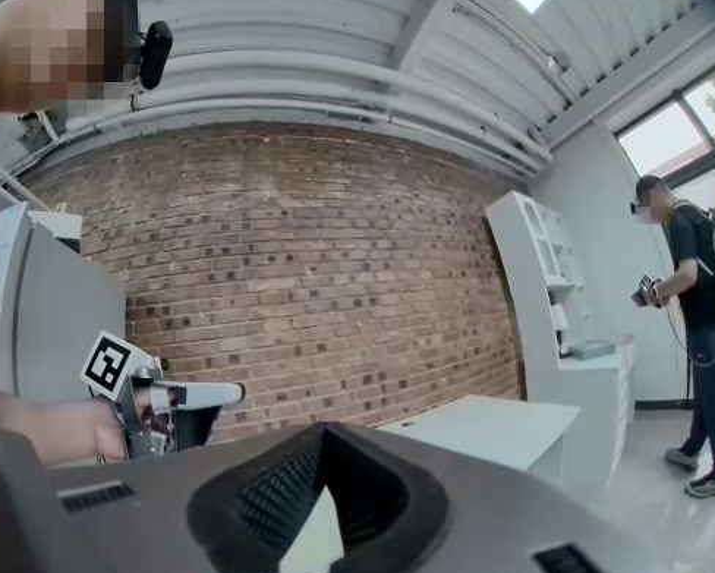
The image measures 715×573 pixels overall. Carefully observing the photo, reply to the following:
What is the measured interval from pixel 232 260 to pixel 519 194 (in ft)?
5.945

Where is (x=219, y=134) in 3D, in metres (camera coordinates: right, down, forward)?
(-0.785, -0.937, 1.044)

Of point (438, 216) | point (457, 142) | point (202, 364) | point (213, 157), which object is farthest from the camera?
point (457, 142)

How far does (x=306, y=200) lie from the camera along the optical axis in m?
1.086

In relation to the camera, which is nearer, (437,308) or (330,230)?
(330,230)

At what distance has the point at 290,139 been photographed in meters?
1.188

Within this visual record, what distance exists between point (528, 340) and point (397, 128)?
5.826 feet

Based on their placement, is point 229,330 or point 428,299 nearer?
point 229,330

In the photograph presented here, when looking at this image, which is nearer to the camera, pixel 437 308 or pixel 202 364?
pixel 202 364

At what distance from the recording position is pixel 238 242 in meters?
0.898

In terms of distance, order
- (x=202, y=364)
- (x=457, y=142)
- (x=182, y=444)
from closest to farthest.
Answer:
1. (x=182, y=444)
2. (x=202, y=364)
3. (x=457, y=142)

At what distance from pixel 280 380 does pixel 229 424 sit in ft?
0.908

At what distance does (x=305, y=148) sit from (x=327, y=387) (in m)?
1.307

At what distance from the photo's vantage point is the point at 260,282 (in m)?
0.883

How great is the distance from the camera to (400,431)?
807 mm

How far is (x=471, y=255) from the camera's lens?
55.73 inches

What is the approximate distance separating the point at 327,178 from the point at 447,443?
4.430 ft

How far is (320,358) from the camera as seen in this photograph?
2.893ft

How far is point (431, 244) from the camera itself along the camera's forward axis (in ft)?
4.277

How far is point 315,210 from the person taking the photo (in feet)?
3.558

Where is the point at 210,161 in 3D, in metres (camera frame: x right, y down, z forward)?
(-0.763, -0.696, 0.968)

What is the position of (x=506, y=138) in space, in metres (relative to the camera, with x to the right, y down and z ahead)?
(1.422, -1.416, 1.746)

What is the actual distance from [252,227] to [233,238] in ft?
0.328
